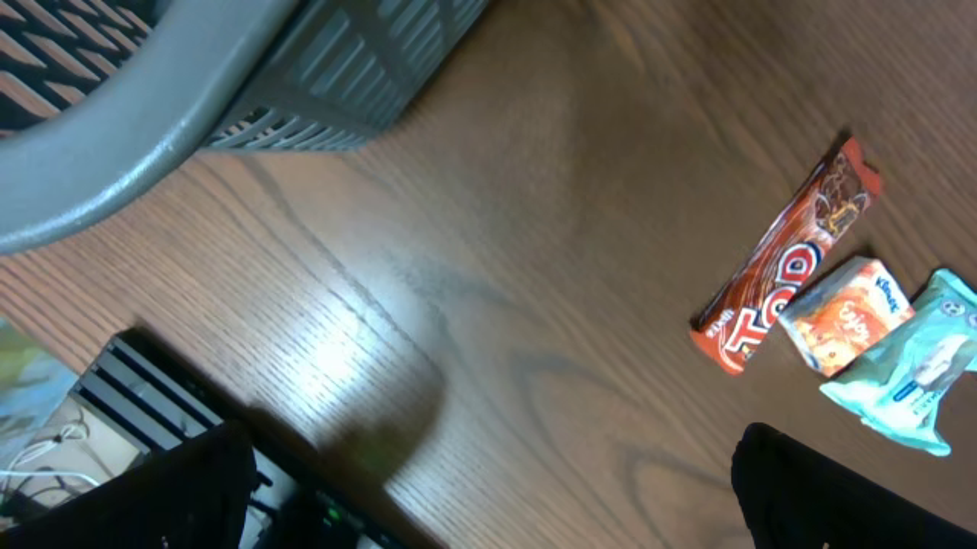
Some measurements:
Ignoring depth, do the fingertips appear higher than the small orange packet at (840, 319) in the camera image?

No.

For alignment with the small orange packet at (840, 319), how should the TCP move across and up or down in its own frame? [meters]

Right: 0.237m, then down: 0.102m.

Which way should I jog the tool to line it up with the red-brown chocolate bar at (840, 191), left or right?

Right.

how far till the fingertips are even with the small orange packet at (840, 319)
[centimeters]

21.7cm.

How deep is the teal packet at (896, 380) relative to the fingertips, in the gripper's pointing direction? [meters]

0.200m.

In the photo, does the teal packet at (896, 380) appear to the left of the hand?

No.

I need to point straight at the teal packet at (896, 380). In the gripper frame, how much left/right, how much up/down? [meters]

Right: 0.277m, then down: 0.140m.

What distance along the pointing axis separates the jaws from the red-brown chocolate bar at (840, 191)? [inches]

10.1in.

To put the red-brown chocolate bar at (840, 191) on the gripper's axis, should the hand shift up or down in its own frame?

Down.

